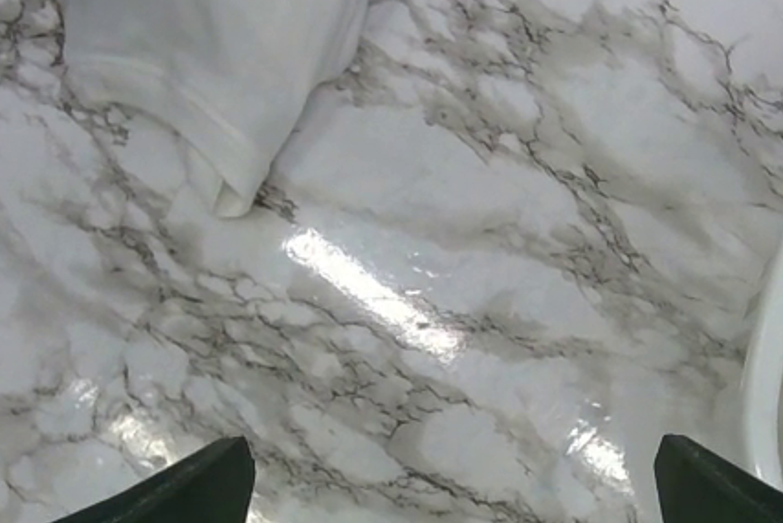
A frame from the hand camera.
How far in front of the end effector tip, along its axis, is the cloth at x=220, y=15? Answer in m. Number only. 0.301
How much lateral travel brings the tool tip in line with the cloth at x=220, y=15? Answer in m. 0.129 to the left
